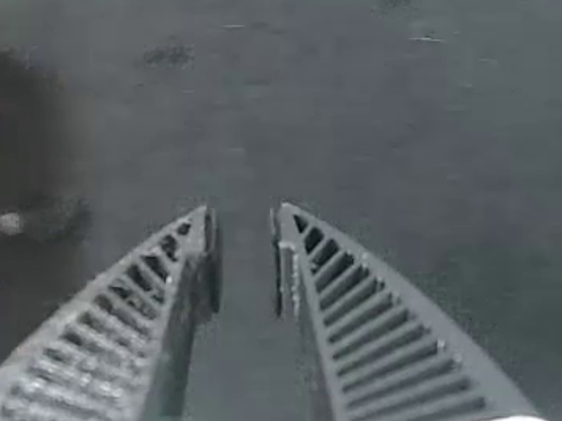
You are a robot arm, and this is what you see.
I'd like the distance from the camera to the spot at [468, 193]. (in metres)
0.219 metres
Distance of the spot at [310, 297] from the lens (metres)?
0.111 metres
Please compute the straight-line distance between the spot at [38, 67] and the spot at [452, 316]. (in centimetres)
16.7 centimetres
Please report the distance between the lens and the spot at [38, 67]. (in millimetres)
257 millimetres
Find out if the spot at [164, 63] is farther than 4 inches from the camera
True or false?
true
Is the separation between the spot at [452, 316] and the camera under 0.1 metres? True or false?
false
